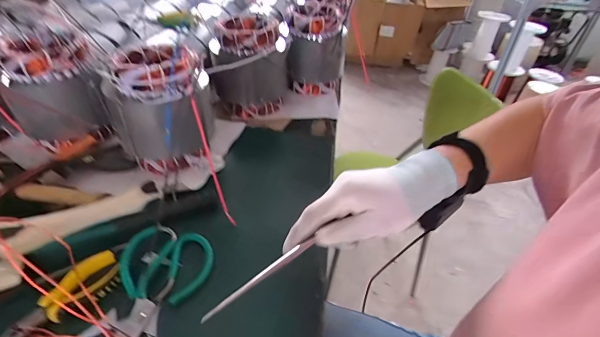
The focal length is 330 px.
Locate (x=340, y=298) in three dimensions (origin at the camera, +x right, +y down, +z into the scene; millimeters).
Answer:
(149, 474, 1213)

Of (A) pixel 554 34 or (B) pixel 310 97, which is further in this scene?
(A) pixel 554 34

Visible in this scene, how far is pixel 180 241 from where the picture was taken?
1.495 ft

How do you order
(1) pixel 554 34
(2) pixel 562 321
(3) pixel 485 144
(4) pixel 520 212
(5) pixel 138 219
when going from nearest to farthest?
1. (2) pixel 562 321
2. (3) pixel 485 144
3. (5) pixel 138 219
4. (4) pixel 520 212
5. (1) pixel 554 34

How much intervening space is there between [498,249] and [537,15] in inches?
51.52

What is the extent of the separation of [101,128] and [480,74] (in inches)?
92.86

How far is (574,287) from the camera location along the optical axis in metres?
0.213

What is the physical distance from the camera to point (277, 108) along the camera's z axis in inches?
30.97

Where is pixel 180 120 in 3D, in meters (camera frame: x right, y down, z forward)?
(-0.197, -0.079, 0.549)

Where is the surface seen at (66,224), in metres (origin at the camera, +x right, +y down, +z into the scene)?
(-0.293, 0.070, 0.416)

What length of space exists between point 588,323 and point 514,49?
2039 mm

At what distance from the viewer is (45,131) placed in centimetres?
58.0

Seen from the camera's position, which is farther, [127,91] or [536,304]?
[127,91]

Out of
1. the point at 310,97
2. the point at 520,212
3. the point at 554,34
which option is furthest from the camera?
the point at 554,34

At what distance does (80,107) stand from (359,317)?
0.629m

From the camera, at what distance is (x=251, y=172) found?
75.3cm

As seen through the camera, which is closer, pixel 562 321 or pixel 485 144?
pixel 562 321

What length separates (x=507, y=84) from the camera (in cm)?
208.6

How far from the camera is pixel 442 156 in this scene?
1.137ft

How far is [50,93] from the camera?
1.846 ft

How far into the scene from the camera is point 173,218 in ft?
1.538

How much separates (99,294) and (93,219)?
3.81 inches

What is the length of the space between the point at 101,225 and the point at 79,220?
0.026 m
